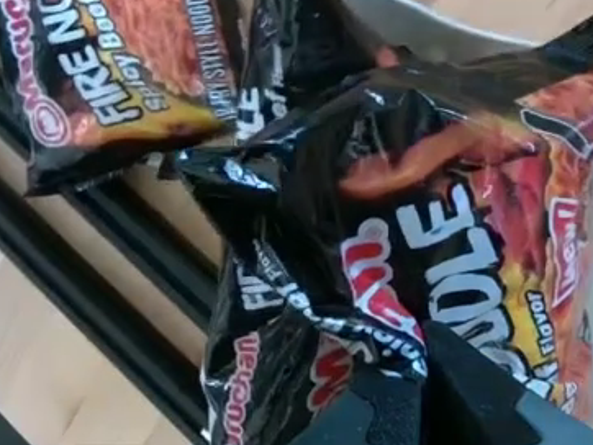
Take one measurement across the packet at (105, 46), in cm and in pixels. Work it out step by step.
True size ≈ 11.3 cm
Opposite edges: (3, 73), (238, 12)
Apparent size = √((238 - 3)² + (73 - 12)²) = 243 px
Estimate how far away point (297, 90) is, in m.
0.113
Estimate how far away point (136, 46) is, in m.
0.221
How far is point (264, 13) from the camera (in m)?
0.111
